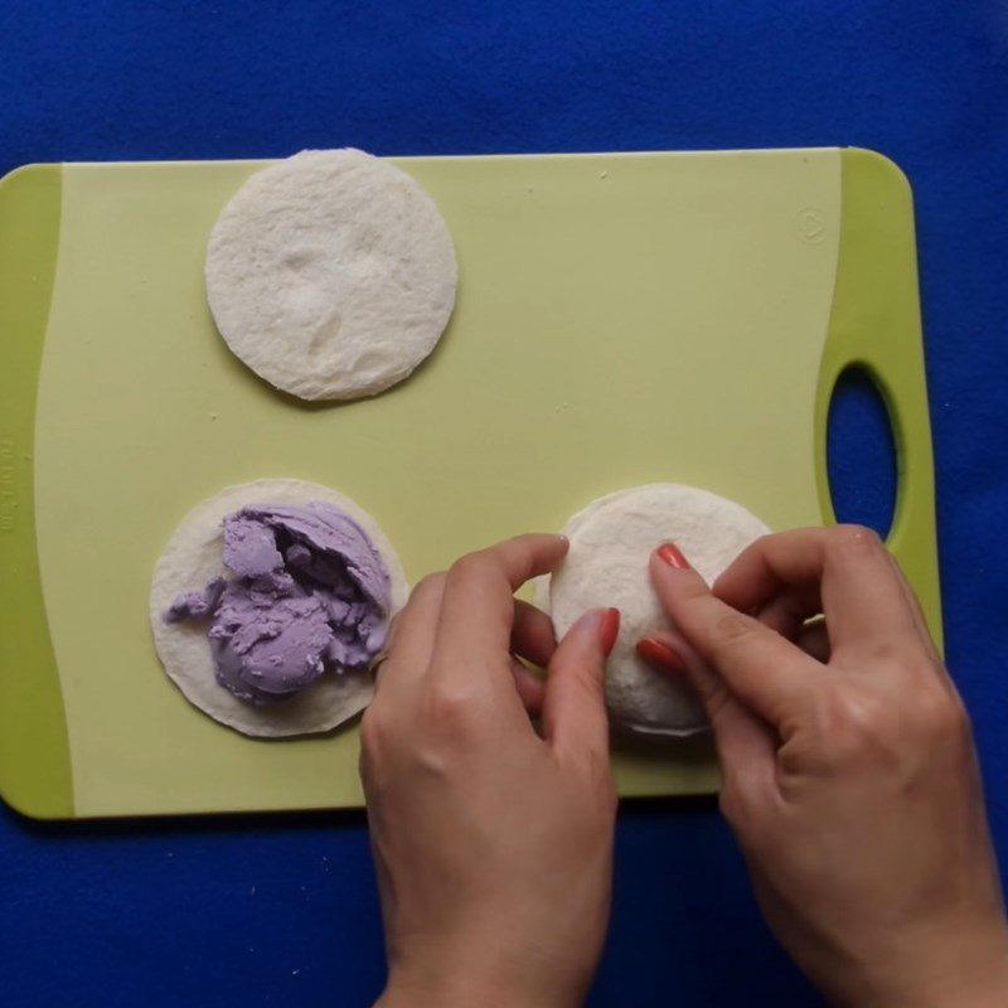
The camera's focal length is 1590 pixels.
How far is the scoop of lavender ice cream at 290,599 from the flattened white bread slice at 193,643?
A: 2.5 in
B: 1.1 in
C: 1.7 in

C

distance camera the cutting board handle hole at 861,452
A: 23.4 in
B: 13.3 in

A

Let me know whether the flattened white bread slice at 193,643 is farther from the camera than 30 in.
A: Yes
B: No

B

